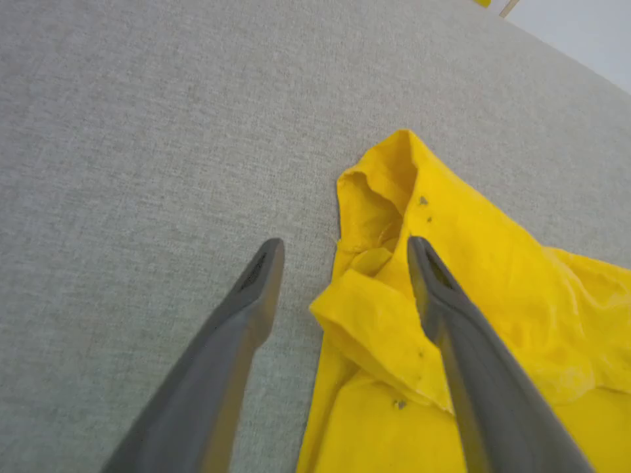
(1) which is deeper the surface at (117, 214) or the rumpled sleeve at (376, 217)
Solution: The rumpled sleeve at (376, 217)
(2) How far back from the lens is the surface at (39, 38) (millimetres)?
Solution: 149 mm
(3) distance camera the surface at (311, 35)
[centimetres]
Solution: 20.1 cm
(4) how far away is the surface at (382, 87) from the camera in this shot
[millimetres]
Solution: 203 mm
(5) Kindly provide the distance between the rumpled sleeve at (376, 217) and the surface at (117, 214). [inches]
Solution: 4.5 in
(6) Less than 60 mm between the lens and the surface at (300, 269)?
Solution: Nope
